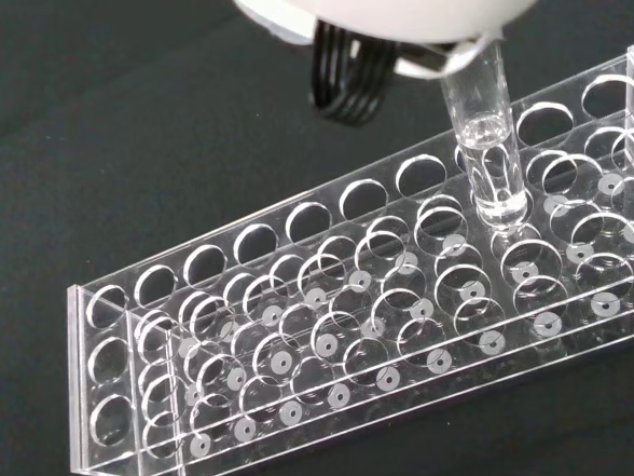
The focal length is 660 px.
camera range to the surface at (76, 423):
0.254 m
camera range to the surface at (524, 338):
0.274 m
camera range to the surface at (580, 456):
0.254 m
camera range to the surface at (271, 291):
0.320 m
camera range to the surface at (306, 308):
0.310 m
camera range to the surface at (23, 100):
0.479 m
